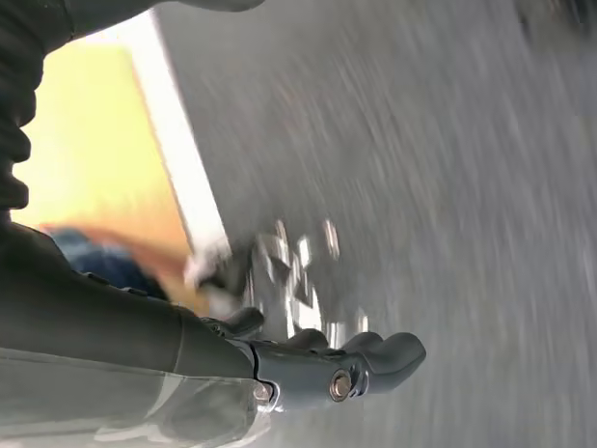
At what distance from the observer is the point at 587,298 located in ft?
1.281

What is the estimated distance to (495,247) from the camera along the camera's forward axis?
18.19 inches

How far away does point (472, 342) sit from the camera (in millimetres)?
500

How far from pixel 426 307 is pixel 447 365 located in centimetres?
7.9

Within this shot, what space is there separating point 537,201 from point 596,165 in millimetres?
62

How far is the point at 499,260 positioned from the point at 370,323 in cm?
24.5

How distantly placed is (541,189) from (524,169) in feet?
0.090

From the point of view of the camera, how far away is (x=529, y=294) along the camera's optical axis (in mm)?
436

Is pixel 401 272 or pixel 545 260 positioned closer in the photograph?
pixel 545 260

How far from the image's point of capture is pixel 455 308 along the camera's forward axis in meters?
0.513

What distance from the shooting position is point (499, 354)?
18.64 inches

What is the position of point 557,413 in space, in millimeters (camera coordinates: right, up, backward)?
(274, -200, -425)

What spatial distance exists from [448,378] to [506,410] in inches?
3.12

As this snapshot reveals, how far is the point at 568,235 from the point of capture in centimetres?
39.8

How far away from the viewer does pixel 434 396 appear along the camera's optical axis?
1.836 feet

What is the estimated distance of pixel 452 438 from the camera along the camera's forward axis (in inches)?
21.32

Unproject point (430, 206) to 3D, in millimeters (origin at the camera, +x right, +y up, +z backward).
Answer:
(169, 23, -527)

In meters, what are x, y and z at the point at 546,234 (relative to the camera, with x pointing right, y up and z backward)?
(0.252, -0.010, -0.414)

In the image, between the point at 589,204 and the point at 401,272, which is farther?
the point at 401,272

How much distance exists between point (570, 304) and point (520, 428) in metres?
0.165
